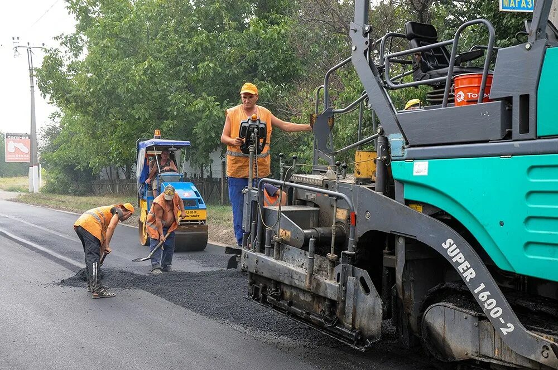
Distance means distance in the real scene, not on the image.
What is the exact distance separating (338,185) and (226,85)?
13338 mm

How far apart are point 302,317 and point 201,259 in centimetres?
532

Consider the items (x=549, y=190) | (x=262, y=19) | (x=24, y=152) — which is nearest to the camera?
(x=549, y=190)

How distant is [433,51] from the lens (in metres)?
5.00

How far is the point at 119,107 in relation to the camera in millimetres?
19031

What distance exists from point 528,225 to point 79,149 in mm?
27482

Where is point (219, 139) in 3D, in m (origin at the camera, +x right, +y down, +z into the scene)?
(-1.79, -1.35, 17.89)

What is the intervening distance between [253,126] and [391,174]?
2433mm

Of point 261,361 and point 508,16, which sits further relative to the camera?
point 508,16

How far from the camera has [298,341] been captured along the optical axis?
546cm

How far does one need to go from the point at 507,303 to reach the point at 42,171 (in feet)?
161

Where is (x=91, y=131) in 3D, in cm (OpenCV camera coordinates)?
(-686, -197, 2203)

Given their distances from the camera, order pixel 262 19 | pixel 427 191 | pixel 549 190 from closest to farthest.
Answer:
1. pixel 549 190
2. pixel 427 191
3. pixel 262 19

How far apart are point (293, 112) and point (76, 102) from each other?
376 inches

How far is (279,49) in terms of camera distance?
16.6m

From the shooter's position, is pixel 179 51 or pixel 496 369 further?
pixel 179 51

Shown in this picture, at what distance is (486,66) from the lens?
12.2ft

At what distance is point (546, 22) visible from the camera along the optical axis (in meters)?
3.58

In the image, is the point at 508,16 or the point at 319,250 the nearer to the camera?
the point at 319,250

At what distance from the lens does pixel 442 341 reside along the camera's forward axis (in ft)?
13.1

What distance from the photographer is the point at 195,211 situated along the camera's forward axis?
11.3 metres

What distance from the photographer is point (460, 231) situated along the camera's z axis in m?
4.11

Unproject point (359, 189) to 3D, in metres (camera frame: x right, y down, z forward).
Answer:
(0.62, 0.03, 4.69)
